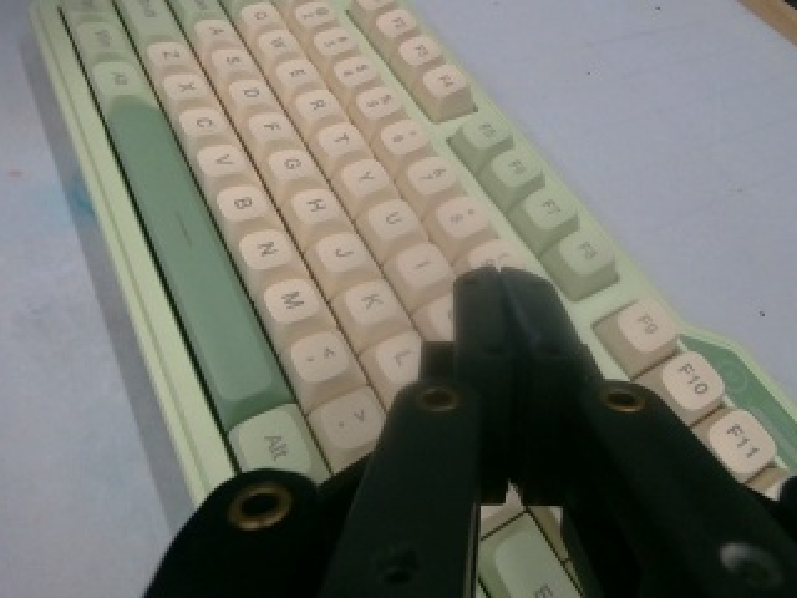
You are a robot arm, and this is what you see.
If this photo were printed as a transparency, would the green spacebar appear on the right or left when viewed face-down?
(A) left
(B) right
(B) right
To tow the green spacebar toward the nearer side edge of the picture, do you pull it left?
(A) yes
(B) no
(A) yes
